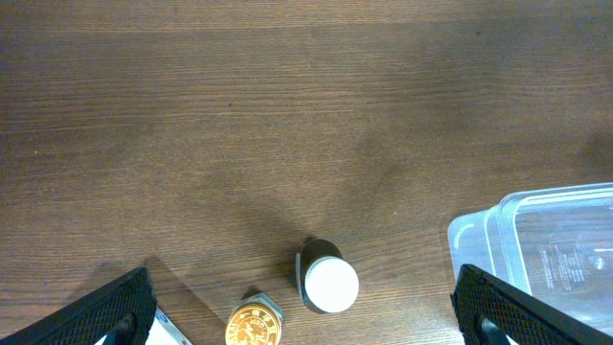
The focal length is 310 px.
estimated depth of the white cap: 7.0 inches
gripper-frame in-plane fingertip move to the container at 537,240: right by 9.1 inches, then down by 4.8 inches
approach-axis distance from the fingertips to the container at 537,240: 6.9 inches
